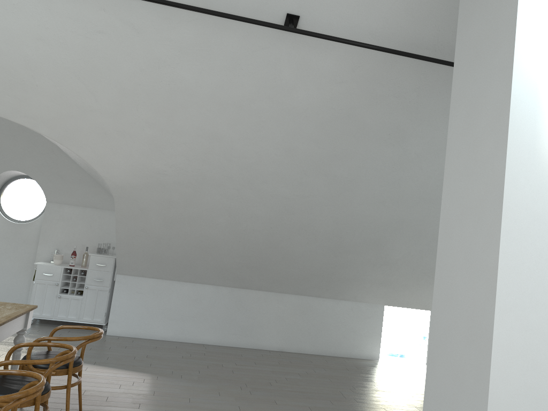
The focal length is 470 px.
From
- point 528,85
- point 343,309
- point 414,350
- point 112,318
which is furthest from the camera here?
point 414,350

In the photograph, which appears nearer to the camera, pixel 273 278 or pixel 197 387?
pixel 197 387

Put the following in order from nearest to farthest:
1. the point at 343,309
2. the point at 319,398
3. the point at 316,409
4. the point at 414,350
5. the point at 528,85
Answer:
the point at 528,85 → the point at 316,409 → the point at 319,398 → the point at 343,309 → the point at 414,350

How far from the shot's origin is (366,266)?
7112mm

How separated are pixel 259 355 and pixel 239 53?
462cm

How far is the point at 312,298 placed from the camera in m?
7.76

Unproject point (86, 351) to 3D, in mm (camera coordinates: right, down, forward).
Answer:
(-2403, 2050, 6076)

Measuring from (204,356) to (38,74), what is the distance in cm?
420

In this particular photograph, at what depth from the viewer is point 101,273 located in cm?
737

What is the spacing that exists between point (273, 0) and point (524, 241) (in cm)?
274

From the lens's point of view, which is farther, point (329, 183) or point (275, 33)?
point (329, 183)

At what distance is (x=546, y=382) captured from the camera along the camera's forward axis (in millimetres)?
2798

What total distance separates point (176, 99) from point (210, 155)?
0.82m

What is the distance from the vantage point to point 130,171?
5596mm

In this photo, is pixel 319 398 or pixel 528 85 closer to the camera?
pixel 528 85

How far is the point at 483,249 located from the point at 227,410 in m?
3.00

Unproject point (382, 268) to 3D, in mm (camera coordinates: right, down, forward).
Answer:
(1645, 1173, 7166)

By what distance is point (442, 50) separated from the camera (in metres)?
4.44

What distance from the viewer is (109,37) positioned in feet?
14.2

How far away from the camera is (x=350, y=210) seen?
20.2 ft

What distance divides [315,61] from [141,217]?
3.16 meters

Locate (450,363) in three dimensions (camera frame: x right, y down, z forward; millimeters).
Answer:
(1166, 1133, 3128)

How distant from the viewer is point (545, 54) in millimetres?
3005
